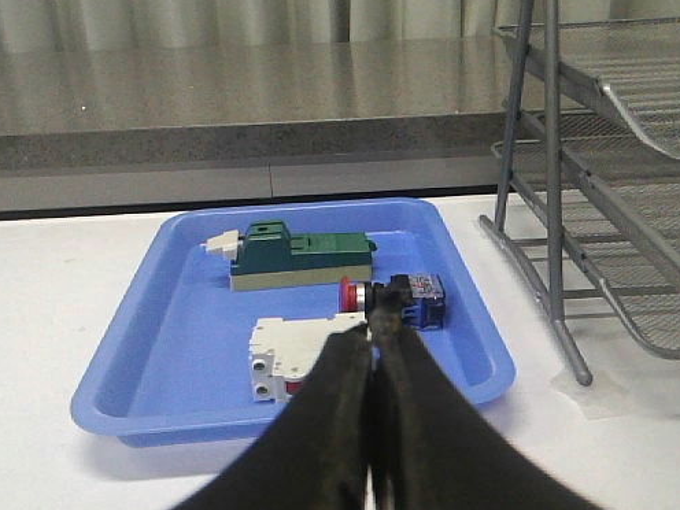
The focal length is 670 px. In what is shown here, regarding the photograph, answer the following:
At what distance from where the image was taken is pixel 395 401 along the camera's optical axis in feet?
0.312

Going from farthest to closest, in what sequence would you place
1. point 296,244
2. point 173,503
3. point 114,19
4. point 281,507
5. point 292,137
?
1. point 114,19
2. point 292,137
3. point 296,244
4. point 173,503
5. point 281,507

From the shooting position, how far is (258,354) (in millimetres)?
421

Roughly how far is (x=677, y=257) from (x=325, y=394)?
0.920 feet

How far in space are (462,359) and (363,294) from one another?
8.1cm

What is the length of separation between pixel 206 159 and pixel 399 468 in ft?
2.245

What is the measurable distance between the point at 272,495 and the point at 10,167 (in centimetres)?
75.3

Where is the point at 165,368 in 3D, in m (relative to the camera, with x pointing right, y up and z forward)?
(-0.121, -0.078, 0.478)

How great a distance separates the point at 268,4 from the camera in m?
1.272

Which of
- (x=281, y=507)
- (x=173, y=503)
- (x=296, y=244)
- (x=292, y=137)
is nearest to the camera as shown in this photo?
(x=281, y=507)

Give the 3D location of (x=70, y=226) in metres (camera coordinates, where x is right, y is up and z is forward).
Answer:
(-0.286, 0.031, 0.732)

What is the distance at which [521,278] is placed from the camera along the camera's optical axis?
573 mm

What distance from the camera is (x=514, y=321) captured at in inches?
20.21

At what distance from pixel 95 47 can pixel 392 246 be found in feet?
3.003

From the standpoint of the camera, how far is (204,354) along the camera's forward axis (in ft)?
1.612

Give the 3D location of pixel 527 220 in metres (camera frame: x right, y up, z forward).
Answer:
(0.187, 0.035, 0.664)

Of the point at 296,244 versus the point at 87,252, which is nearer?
the point at 296,244

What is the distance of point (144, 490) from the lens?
383 millimetres

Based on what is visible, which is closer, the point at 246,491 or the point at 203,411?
the point at 246,491

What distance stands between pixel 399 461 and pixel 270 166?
2.227ft

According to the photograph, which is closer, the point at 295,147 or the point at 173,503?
the point at 173,503

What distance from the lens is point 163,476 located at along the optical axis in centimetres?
39.0

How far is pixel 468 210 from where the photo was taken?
0.716 metres
